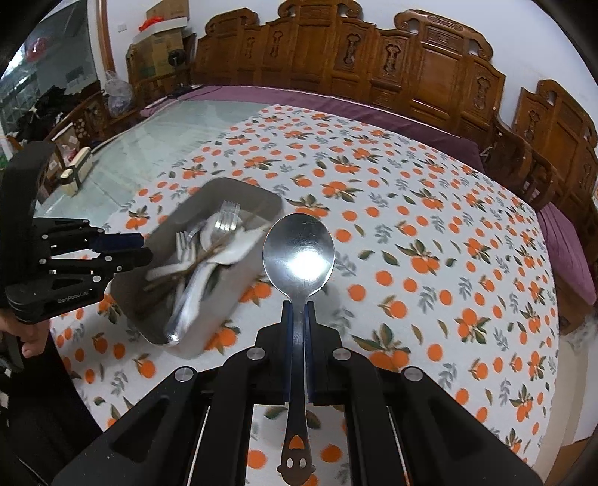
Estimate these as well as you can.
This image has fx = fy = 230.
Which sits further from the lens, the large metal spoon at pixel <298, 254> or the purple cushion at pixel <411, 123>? For the purple cushion at pixel <411, 123> versus the large metal spoon at pixel <298, 254>, the deeper object is the purple cushion.
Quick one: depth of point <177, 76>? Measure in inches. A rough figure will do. Seen from the camera, point <177, 76> lies at a depth of 49 in.
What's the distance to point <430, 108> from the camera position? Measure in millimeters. Point <430, 108> is at a depth of 828 mm.
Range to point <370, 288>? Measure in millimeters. Point <370, 288> has a depth from the camera of 252 mm.
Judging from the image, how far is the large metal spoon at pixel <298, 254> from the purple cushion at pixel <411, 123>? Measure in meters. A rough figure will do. Measured in 3D, the distance from the large metal spoon at pixel <298, 254> to the purple cushion at pixel <411, 123> is 1.05 m.
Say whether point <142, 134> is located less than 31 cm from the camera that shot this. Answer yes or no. No.
